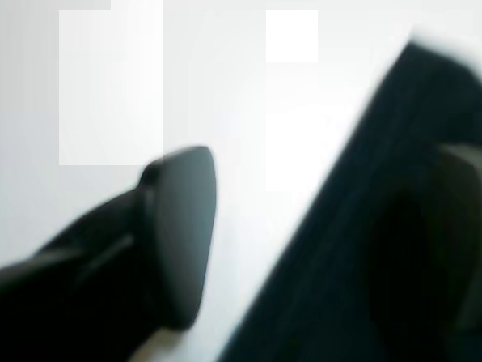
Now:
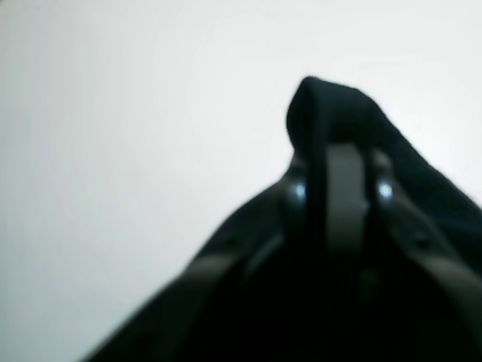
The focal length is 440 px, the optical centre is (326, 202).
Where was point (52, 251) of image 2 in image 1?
out of view
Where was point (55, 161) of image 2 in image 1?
out of view
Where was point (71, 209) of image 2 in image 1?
out of view
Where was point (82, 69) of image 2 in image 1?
out of view
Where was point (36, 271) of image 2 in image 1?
out of view
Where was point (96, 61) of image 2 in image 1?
out of view
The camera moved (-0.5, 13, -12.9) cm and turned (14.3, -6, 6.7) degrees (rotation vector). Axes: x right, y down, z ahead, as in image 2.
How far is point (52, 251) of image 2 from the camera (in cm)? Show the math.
Same point in image 1: out of view, so can't triangulate
Depth by eye ~ 21.6 cm
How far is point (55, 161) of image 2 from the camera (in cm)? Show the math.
Same point in image 1: out of view, so can't triangulate
Depth by eye ~ 23.1 cm
